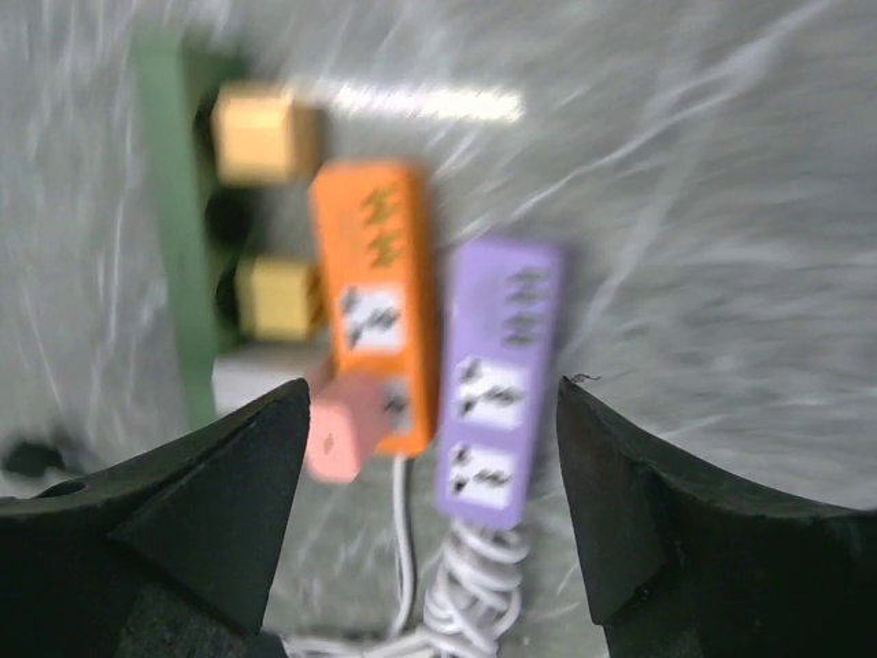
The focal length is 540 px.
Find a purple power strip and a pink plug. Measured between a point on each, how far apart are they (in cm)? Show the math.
Purple power strip: pixel (503, 291), depth ≈ 25.9 cm
Pink plug: pixel (348, 414), depth ≈ 25.6 cm
Gap across the image ≈ 9.4 cm
Depth gap = 25.9 - 25.6 = 0.3 cm
Straight-line distance = √(gap across the image² + depth gap²) = √(9.4² + 0.3²) = 9.4 cm
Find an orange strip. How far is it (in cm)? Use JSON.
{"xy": [366, 204], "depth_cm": 26.5}
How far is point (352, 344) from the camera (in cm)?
29.2
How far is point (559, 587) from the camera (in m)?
0.341
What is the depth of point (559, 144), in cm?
26.0
